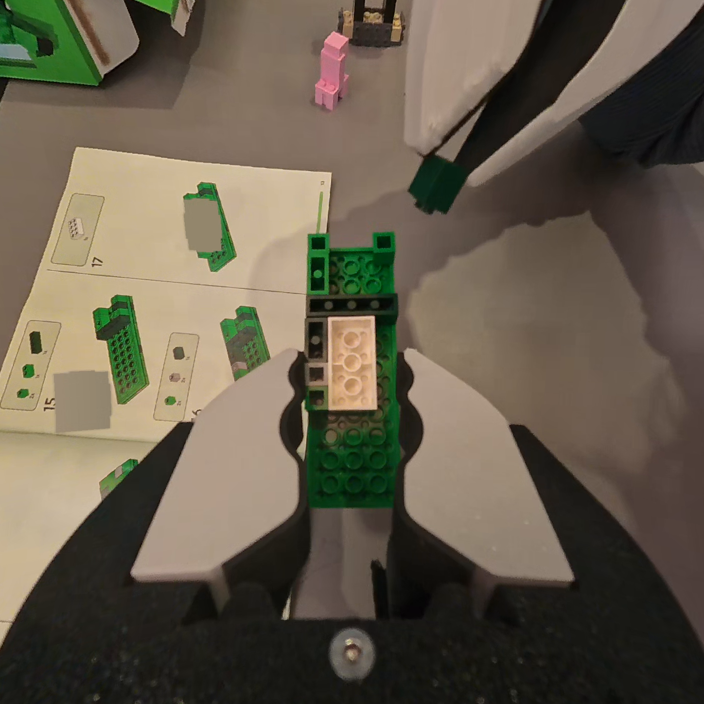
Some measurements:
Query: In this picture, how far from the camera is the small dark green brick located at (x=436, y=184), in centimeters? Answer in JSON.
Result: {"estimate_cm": 9.2}
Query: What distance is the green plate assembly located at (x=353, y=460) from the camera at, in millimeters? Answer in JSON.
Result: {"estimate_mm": 135}
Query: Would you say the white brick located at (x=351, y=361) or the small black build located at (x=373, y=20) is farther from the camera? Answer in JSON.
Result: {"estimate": "small black build"}
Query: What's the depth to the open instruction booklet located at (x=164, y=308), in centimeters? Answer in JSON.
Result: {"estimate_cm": 24.7}
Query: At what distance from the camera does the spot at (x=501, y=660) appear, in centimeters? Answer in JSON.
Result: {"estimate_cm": 4.6}
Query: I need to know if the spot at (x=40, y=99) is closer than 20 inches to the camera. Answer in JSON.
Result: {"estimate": true}
